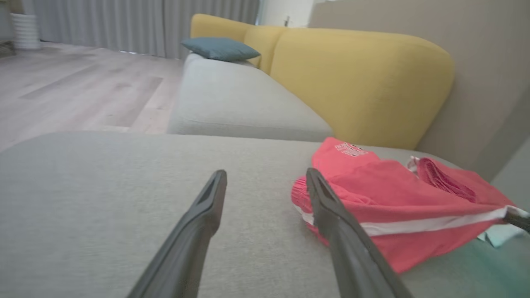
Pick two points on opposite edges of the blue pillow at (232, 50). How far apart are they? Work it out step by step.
Actual size ≈ 65.9 cm
Edges: (182, 42), (260, 55)
Size in pixels = √((260 - 182)² + (55 - 42)²) = 79 px
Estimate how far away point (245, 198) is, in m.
0.271
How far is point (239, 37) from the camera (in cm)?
251.5
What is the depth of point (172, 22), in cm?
300.5
